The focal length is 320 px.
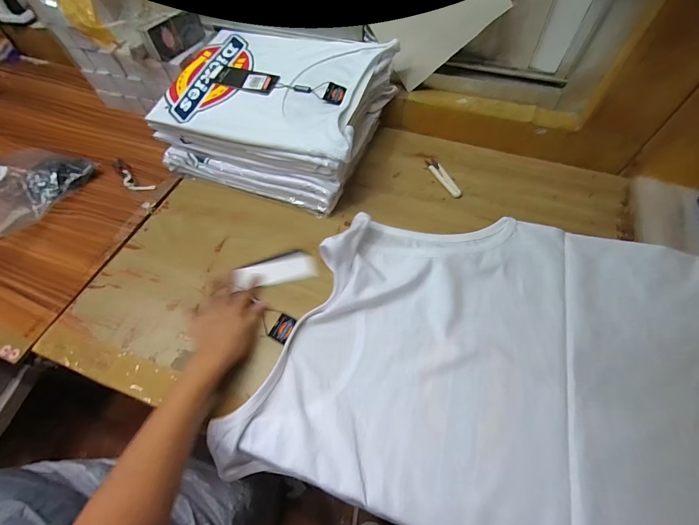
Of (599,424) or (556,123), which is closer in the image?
(599,424)

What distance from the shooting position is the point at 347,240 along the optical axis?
0.46 meters

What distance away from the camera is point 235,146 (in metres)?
0.50

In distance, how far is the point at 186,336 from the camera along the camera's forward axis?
450 millimetres

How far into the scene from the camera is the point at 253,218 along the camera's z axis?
552 millimetres

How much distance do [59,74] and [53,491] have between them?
3.173ft

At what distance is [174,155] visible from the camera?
580 millimetres

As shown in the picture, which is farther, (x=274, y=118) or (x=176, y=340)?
(x=274, y=118)

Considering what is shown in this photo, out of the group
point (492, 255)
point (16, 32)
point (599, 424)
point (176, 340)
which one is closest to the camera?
point (599, 424)

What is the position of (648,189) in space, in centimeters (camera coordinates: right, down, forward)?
(50.9, -12.4, 55.3)

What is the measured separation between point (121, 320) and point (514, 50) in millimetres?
749

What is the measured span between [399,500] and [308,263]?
323mm

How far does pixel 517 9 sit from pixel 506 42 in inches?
1.79

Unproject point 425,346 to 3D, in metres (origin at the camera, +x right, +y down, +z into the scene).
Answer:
(0.101, 0.111, 0.431)

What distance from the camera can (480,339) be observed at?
1.427 ft

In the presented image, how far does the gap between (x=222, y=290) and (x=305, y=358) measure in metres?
0.16

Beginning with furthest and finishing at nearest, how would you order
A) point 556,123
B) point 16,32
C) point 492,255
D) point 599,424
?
point 16,32 > point 556,123 > point 492,255 > point 599,424

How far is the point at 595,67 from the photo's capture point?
19.88 inches

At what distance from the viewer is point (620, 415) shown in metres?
0.38

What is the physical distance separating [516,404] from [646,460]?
13.6cm

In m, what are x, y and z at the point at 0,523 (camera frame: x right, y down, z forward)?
(-0.450, 0.337, 0.419)

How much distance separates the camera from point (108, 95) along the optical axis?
2.292ft
